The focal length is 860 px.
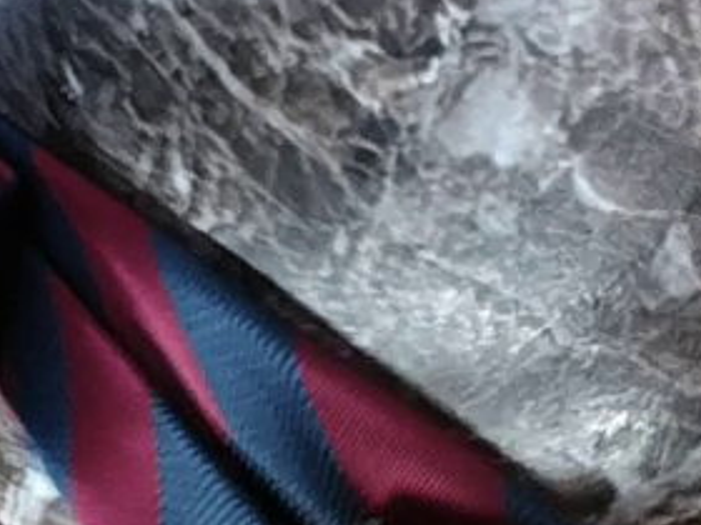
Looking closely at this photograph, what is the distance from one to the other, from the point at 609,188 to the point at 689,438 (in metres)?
0.026

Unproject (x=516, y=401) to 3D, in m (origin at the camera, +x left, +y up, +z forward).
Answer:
(-0.018, -0.015, 0.093)

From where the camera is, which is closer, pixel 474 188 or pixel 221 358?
pixel 474 188

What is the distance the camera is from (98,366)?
5.05 inches

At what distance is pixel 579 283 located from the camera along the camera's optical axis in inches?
3.38

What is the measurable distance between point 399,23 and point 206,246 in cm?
4.5

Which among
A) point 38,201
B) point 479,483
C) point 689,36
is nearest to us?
point 689,36

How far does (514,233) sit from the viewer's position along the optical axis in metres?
0.090

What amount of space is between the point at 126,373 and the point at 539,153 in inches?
2.78

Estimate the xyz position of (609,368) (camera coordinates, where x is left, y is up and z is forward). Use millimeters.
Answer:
(-27, -11, 85)

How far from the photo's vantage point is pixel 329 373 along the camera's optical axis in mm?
105

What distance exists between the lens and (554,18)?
0.082 meters

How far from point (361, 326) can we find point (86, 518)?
2.47 inches

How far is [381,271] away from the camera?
10.1 centimetres

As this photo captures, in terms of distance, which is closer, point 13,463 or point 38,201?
point 38,201

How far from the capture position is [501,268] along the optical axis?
91 millimetres

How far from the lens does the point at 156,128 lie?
123mm

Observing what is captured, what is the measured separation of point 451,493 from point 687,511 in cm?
2.7

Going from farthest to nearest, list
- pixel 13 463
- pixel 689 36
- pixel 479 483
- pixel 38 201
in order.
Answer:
pixel 13 463
pixel 38 201
pixel 479 483
pixel 689 36

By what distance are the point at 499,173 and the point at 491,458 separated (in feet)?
0.105

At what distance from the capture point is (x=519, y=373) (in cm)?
9.2

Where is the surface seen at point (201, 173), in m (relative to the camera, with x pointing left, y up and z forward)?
(0.021, 0.012, 0.118)

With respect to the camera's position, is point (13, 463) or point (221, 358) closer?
point (221, 358)
